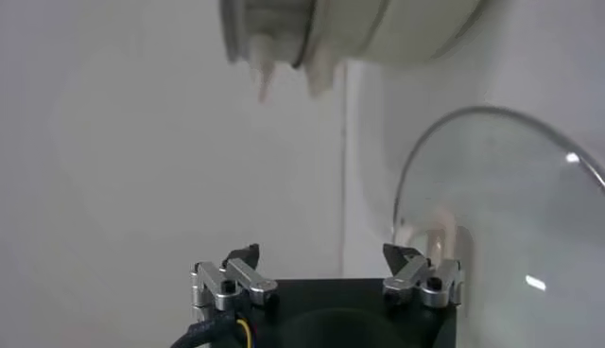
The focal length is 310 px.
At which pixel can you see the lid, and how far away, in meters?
[510, 209], 0.241 meters

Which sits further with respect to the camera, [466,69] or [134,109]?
[134,109]

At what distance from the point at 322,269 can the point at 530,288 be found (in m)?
0.500

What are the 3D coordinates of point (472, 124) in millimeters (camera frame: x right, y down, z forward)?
(152, -48, 281)

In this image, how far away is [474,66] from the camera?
0.909 feet

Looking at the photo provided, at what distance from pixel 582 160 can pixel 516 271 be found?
0.096 metres

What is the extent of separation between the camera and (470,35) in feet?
0.920

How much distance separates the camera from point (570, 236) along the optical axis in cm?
19.8

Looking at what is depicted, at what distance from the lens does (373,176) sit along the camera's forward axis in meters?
0.501

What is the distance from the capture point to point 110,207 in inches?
23.16

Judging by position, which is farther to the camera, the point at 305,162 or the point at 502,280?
the point at 305,162

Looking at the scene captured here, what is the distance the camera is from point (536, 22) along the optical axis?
21.8 cm

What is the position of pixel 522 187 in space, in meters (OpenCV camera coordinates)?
(0.162, 0.008, 0.230)

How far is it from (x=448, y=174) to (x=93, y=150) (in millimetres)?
598

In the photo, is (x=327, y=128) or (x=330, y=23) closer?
(x=330, y=23)

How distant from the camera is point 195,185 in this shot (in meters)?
0.614

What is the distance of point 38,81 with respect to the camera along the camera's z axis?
0.539 meters

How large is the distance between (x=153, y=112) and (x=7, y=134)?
0.246 m
